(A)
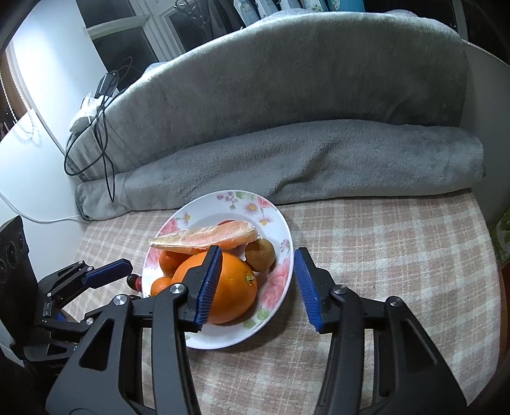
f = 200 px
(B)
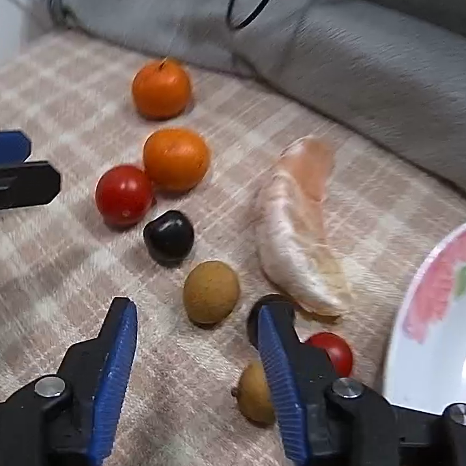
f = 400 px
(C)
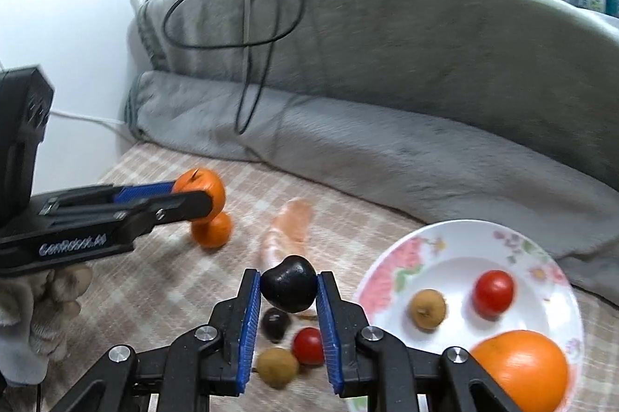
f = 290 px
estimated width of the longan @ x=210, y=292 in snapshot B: 2.5 cm
